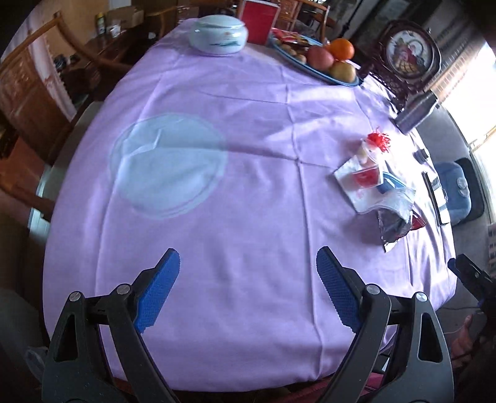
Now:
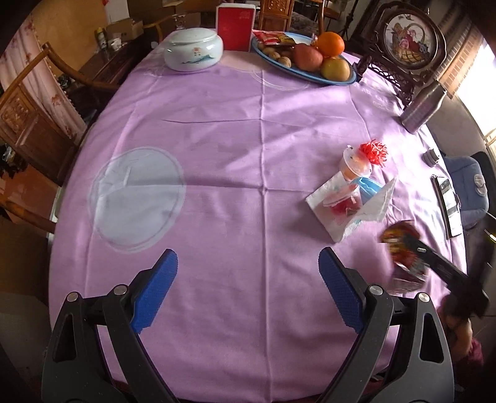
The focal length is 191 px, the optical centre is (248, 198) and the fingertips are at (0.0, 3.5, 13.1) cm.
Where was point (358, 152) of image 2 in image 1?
[368, 141]
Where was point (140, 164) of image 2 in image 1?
[173, 128]
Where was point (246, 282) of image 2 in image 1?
[293, 245]
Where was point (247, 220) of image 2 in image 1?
[289, 187]
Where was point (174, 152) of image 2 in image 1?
[210, 120]
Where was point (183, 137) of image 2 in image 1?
[218, 109]
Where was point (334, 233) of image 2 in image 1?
[357, 205]
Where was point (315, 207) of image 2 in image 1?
[341, 181]
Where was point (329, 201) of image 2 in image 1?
[352, 177]
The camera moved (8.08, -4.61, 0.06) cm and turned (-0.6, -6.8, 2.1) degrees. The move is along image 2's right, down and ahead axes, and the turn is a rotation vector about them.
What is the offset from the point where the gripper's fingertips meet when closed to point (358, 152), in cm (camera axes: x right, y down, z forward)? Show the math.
Match in image 1: (368, 141)
Lens distortion: too large to triangulate
Estimated depth: about 26.8 cm
Right of the camera: about 17.9 cm
Down from the camera: about -7.5 cm
Offset = (right, down, depth) - fingertips = (17.9, -7.5, 26.8) - (0.0, 3.5, 13.1) = (17.9, -11.0, 13.7) cm
If I closed now, would that point be between the fingertips? no
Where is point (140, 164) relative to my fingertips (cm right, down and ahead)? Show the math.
Match in image 1: (173, 128)
Lens distortion: too large to triangulate
Estimated depth: about 24.7 cm
Right of the camera: about -16.0 cm
Down from the camera: about -5.0 cm
Offset = (right, down, depth) - fingertips = (-16.0, -5.0, 24.7) - (0.0, 3.5, 13.1) = (-16.0, -8.5, 11.6) cm
If I closed now, would that point be between the fingertips? no
